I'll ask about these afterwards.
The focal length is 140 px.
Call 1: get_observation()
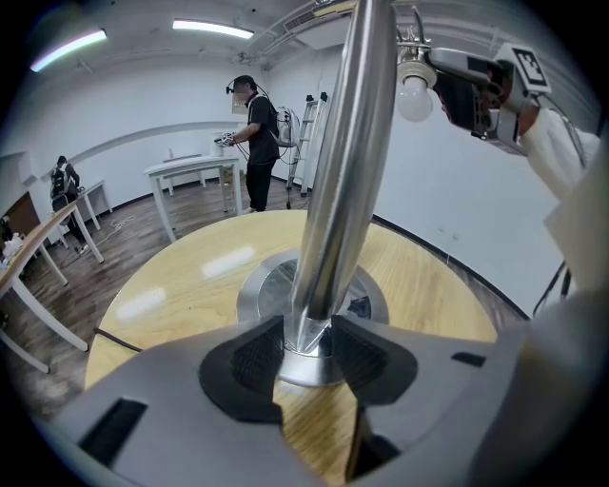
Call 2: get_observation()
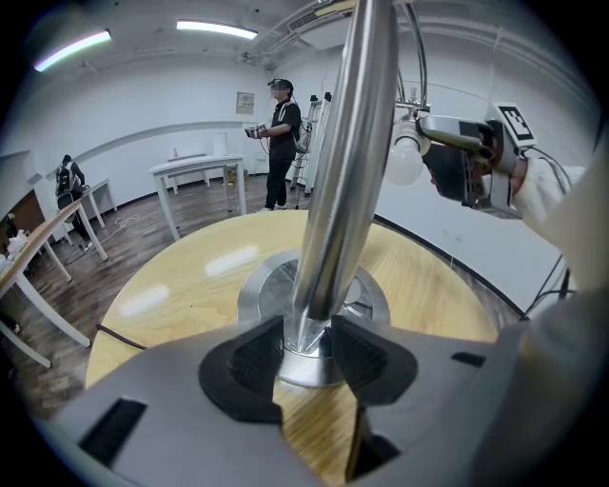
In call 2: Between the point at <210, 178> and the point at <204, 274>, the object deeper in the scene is the point at <210, 178>.
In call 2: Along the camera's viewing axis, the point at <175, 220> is 155 centimetres out.
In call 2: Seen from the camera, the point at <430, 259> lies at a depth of 25 centimetres.
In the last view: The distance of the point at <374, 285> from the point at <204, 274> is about 22 centimetres.
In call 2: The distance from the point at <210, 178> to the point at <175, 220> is 198 centimetres.
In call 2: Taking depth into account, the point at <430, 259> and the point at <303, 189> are 292 centimetres apart.
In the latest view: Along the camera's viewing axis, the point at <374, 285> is 15 centimetres out.
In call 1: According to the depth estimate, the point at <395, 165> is 167 centimetres from the camera.
